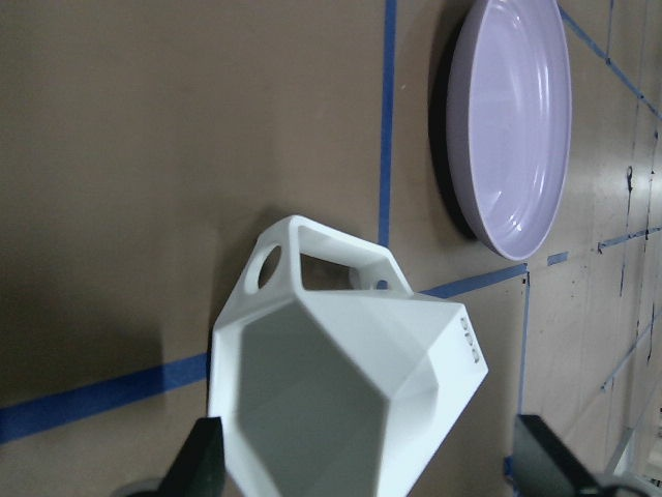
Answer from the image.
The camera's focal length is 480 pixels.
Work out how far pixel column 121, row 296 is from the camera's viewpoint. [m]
Approximately 0.150 m.
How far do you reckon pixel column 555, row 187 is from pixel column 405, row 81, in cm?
Approximately 21.3 cm.
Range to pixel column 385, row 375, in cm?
Approximately 14.1 cm.
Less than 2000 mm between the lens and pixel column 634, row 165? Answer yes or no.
Yes.
